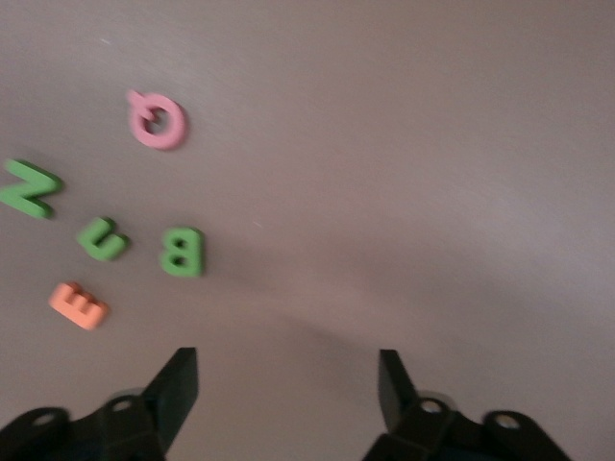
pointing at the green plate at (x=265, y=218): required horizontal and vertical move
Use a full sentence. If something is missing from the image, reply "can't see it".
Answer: can't see it
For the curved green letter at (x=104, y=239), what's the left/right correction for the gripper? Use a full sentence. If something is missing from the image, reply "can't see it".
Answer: In the left-right direction, the curved green letter at (x=104, y=239) is displaced from the claw by 5 inches left.
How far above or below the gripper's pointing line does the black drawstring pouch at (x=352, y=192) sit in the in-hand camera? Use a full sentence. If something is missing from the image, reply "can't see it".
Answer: can't see it
